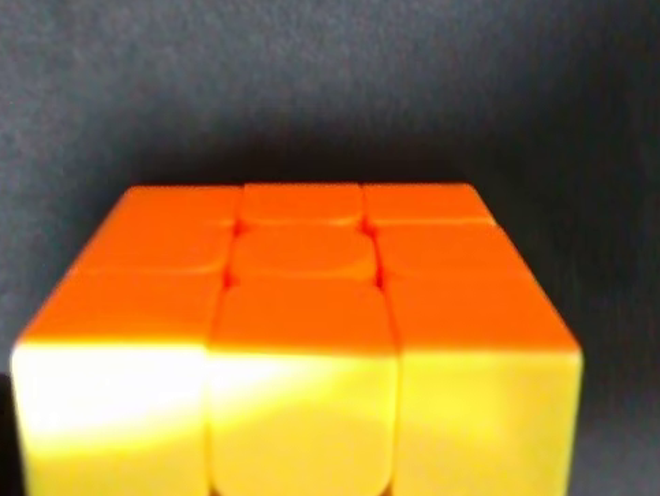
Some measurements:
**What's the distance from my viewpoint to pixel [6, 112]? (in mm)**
101 millimeters

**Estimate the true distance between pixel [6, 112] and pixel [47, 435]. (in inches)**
1.7 inches

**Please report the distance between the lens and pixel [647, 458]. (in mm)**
118 millimeters

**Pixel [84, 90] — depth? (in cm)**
10.0 centimeters

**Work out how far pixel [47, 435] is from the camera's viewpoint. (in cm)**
7.5 centimeters

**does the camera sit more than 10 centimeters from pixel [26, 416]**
no

